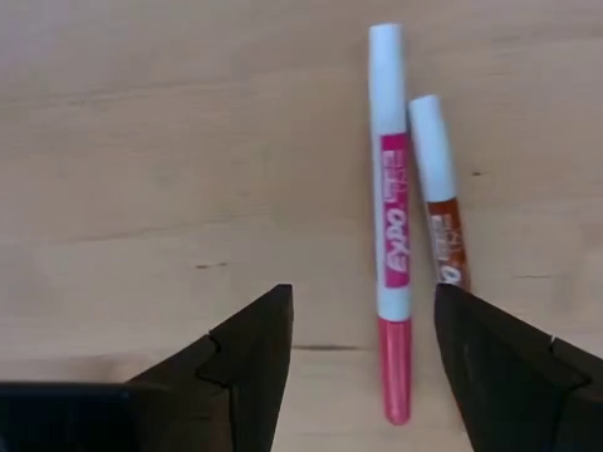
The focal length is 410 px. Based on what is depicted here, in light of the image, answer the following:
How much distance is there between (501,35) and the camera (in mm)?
109

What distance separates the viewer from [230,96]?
118 millimetres

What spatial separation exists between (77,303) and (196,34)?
0.328 ft

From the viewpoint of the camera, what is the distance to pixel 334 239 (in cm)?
13.3

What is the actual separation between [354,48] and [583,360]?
0.091 m

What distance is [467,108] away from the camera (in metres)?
0.116

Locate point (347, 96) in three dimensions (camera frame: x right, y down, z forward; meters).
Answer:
(0.013, -0.037, 0.117)

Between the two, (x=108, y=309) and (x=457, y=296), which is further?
(x=108, y=309)

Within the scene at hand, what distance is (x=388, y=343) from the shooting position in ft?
0.444

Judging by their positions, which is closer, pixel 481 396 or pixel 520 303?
pixel 481 396

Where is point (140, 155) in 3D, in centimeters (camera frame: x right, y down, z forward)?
(-4.9, -2.2, 12.5)

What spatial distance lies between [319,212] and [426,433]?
103 millimetres

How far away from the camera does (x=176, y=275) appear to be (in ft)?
0.459

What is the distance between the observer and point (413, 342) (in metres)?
0.141

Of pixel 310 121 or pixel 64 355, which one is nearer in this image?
pixel 310 121

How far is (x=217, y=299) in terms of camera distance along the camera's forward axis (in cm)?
14.3

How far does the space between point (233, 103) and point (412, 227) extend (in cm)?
6.7
